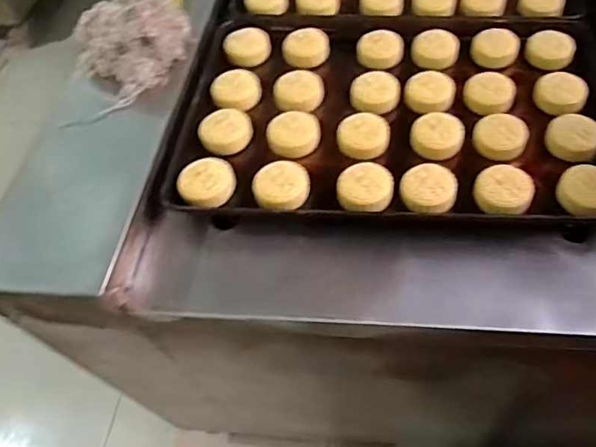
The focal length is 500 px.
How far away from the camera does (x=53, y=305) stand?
637 millimetres

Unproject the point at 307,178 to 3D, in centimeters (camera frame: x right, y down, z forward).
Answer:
(1.3, -5.8, 65.2)

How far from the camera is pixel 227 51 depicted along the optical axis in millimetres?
826

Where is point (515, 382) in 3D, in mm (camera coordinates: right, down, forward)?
(415, 304, 920)

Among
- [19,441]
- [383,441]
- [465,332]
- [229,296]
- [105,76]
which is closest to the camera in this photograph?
[465,332]

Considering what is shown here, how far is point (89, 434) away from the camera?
1.687 meters

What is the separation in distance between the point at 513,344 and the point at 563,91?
36.3 cm

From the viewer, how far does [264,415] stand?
1065mm

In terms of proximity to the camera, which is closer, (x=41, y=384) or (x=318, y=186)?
(x=318, y=186)

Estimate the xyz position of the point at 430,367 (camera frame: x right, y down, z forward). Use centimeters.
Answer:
(19.0, 20.6, 70.2)

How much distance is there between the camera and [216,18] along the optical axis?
2.841 ft

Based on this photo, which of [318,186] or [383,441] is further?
[383,441]

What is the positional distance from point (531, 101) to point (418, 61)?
0.180 m

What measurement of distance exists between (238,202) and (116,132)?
8.47 inches

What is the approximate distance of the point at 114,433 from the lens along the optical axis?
140.9 cm

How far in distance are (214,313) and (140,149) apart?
27.9cm

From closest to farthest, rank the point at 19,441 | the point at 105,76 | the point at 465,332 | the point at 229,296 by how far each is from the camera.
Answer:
the point at 465,332 < the point at 229,296 < the point at 105,76 < the point at 19,441

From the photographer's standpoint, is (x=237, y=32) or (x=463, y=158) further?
(x=237, y=32)

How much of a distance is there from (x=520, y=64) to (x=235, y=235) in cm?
50.9

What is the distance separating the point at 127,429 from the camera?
4.669 ft

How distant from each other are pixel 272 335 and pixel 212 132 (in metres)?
0.289

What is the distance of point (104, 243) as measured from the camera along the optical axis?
71.5cm

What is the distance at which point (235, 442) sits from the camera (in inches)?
53.46
